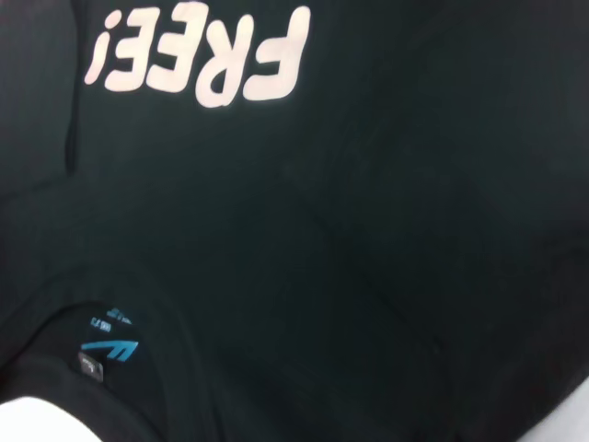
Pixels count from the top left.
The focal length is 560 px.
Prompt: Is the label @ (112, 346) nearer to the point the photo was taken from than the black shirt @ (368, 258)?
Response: Nope

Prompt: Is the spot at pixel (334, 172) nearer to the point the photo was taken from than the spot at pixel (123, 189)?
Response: Yep

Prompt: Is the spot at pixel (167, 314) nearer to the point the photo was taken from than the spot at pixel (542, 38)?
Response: Nope

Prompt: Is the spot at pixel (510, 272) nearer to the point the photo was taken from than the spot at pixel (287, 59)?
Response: Yep

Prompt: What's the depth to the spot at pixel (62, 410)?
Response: 31.3 centimeters

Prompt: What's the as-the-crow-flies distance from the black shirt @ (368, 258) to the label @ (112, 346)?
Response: 15.6 centimeters

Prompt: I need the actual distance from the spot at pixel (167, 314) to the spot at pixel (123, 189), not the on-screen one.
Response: 8.4 centimeters

